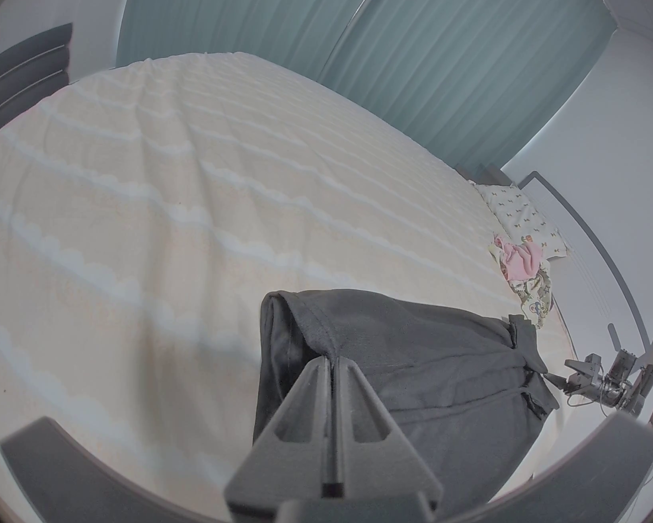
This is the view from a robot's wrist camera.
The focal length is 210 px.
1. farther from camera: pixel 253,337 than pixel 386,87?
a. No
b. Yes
a
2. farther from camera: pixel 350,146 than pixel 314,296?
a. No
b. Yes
b
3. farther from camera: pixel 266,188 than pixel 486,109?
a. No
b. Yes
a
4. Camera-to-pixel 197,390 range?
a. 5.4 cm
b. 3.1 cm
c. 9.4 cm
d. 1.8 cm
c
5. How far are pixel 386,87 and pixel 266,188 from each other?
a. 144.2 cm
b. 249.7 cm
a
